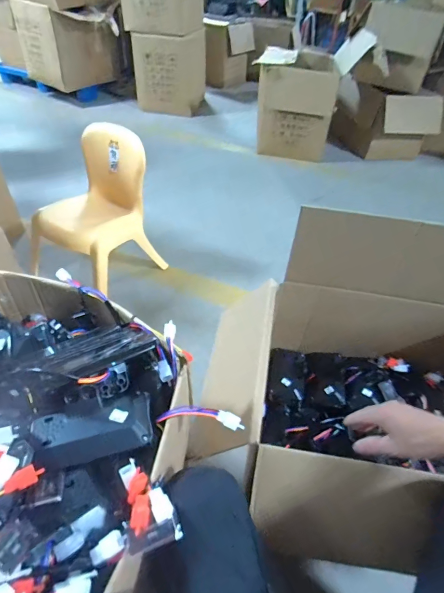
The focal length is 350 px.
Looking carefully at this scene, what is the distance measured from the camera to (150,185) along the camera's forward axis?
7.078ft

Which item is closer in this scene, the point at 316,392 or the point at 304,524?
the point at 304,524

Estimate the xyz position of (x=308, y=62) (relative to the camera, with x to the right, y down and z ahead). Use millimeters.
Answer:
(502, -1351, 2048)

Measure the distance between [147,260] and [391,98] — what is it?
159.9cm

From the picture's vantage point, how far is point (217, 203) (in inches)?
77.78

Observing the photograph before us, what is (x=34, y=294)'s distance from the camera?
0.677 metres

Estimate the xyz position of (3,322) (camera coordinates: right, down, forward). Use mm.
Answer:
(-365, 44, 590)

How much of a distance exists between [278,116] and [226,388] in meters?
1.752

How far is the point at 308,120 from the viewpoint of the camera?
1.946m

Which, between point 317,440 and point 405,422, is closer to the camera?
point 405,422

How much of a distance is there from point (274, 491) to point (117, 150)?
3.665ft

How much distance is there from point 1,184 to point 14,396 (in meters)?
1.148

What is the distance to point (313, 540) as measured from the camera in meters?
0.614

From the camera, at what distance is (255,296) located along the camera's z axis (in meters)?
0.862

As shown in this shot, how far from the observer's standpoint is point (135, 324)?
586 mm

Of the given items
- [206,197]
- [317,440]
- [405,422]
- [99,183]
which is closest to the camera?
[405,422]

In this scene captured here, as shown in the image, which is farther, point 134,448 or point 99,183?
point 99,183

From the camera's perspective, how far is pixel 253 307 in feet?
2.760

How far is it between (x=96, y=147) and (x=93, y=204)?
0.640ft

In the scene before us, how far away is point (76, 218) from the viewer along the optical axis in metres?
1.213

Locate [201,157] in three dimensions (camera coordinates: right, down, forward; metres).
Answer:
(-0.109, -0.752, 1.919)

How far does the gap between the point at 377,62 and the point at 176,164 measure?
115.7 cm

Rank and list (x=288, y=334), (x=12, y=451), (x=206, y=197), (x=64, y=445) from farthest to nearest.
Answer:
(x=206, y=197) → (x=288, y=334) → (x=64, y=445) → (x=12, y=451)
